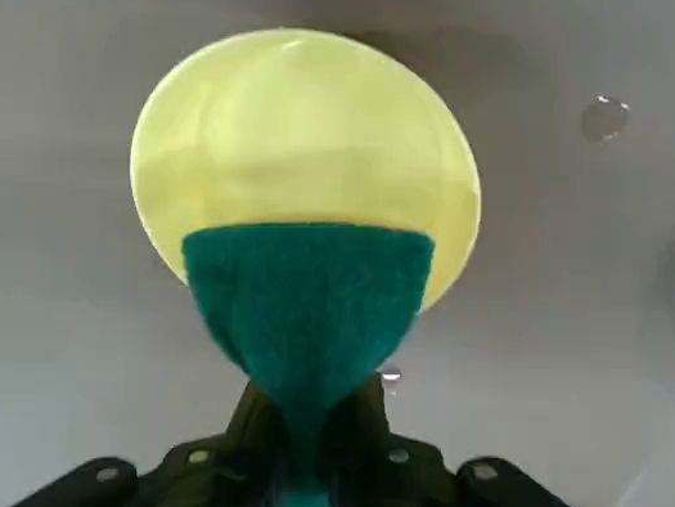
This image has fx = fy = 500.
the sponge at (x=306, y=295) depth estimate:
123mm.
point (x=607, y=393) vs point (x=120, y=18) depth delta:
83mm.
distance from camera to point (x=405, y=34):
174mm.
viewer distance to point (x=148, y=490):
97mm.
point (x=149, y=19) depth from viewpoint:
181mm.
